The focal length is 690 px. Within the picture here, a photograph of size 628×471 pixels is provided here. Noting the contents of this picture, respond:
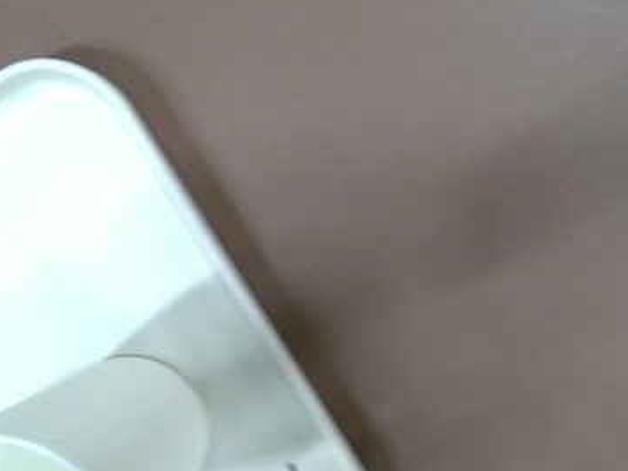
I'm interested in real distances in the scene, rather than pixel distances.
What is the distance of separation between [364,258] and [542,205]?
2.60 inches

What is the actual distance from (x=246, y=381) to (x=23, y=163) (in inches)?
4.50

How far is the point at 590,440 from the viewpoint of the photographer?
0.244 metres

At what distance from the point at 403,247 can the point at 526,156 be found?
5.4 centimetres

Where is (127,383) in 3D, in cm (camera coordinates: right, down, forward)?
(-6.6, 5.3, 25.2)

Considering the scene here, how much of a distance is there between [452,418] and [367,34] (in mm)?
144

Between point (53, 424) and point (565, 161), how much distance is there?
184mm

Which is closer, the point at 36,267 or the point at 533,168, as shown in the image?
the point at 533,168

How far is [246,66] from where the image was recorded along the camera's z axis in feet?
0.795

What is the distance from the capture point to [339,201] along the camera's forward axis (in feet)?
0.805

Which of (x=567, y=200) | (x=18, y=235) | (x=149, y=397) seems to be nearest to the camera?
(x=567, y=200)

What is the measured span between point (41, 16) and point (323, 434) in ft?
0.603

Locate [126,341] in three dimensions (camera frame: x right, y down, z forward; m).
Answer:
(-0.071, 0.041, 0.272)

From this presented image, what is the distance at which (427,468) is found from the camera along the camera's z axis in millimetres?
260

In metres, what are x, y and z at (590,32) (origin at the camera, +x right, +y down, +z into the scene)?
(0.091, -0.067, 0.216)

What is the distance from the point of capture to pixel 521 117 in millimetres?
226

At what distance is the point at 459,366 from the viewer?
24.9 cm

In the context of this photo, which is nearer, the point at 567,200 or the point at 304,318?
the point at 567,200

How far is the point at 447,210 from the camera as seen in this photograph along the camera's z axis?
9.37 inches

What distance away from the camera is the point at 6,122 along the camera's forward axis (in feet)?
0.851

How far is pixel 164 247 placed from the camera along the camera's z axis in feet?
0.851

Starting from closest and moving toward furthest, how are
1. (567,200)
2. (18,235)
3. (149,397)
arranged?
(567,200) < (149,397) < (18,235)
